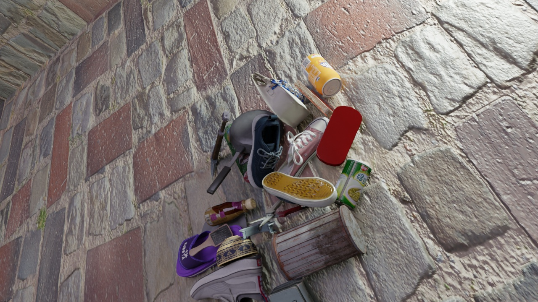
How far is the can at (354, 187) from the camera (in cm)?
99.1
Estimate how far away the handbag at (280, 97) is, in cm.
116.9
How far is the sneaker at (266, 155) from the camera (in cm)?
110.6
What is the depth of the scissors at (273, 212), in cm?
104.0
